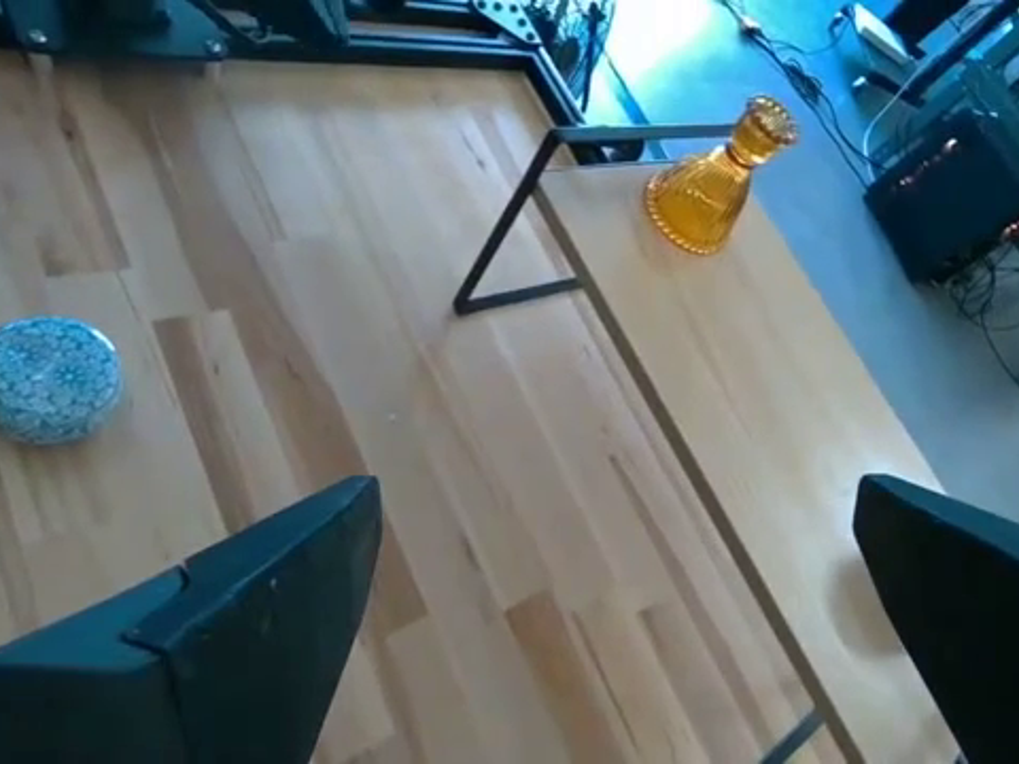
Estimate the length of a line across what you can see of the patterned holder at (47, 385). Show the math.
Real span ~ 6.5 cm
Edges: (45, 317), (45, 444)
Apparent span = 444 - 317 = 127 px
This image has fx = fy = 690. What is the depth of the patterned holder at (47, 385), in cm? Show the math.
Depth = focal length * real span / apparent span = 690 * 6.5 / 127 = 35.3 cm
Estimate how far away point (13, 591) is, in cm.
32.2
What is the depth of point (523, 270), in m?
0.58
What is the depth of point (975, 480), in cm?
233.1
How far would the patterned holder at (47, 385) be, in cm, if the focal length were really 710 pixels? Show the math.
Depth = focal length * real span / apparent span = 710 * 6.5 / 127 = 36.3 cm
